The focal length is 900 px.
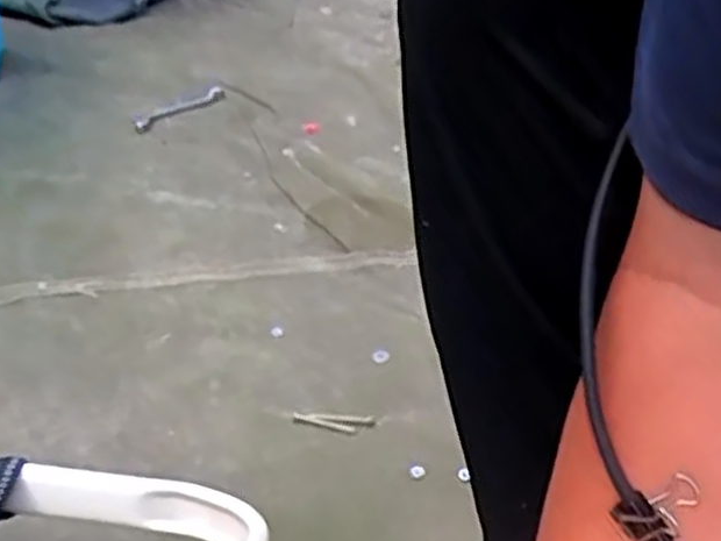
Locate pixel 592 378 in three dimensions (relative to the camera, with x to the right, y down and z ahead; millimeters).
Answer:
(79, 37, 297)

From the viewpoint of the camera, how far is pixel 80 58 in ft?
4.17

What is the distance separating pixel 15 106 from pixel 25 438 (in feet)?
1.78

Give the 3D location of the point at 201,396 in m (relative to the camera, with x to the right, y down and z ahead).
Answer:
(-0.127, 0.103, 0.745)

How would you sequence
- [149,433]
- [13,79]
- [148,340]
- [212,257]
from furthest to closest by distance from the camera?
[13,79], [212,257], [148,340], [149,433]

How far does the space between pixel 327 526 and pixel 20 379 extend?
11.47 inches

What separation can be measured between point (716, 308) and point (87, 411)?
56.6 centimetres

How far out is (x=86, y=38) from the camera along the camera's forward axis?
1322mm

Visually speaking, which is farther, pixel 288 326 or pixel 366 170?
pixel 366 170

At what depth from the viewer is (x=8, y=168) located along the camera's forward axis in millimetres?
1023

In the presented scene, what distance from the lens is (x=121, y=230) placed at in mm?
914

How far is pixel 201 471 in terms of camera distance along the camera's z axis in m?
0.68

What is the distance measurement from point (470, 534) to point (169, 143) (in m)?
0.63

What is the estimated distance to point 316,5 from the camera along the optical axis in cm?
143.9

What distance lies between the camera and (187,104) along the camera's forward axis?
3.745 ft

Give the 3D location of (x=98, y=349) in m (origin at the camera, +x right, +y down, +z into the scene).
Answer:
(-0.222, 0.069, 0.795)

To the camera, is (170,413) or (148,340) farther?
(148,340)

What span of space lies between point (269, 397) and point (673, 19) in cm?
54.4

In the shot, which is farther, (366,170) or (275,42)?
(275,42)

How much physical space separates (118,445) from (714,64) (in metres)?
0.58

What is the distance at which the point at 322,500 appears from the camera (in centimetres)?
64.9

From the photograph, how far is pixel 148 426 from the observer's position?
0.72 meters

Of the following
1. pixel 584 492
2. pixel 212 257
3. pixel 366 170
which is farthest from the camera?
pixel 366 170
